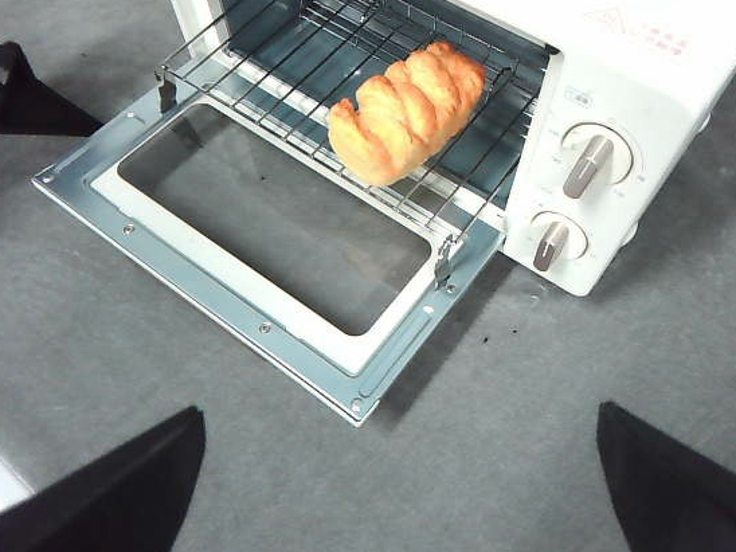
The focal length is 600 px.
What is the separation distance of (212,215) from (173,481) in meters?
0.391

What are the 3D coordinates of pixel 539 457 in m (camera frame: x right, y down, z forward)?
(0.108, 0.115, 0.378)

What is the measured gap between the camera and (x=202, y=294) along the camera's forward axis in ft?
1.331

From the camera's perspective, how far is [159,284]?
45.1 centimetres

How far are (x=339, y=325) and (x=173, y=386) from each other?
4.58 inches

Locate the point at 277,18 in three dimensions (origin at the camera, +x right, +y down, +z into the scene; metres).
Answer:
(-0.076, -0.217, 0.518)

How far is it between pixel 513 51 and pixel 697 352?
27.3cm

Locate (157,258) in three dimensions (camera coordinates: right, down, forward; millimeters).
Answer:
(-141, -12, 418)

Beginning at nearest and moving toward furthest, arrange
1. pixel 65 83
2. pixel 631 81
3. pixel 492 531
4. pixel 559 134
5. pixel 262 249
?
pixel 631 81 < pixel 559 134 < pixel 492 531 < pixel 262 249 < pixel 65 83

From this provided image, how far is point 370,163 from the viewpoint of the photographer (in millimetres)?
357

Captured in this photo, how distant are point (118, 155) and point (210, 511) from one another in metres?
0.265

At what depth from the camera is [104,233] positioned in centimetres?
42.8

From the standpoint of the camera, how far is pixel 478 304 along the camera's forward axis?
1.422 feet

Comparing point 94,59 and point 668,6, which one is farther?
point 94,59

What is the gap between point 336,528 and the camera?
14.26 inches

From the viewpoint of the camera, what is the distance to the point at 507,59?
1.638 feet

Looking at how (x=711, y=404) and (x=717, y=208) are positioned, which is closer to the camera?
(x=711, y=404)

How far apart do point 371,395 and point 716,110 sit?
1.310 feet

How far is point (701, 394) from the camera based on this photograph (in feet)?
1.289

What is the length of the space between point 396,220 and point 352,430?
0.154 m

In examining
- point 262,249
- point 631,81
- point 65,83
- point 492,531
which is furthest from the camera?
point 65,83

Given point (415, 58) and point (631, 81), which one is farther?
point (415, 58)

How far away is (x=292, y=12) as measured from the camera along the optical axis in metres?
0.528
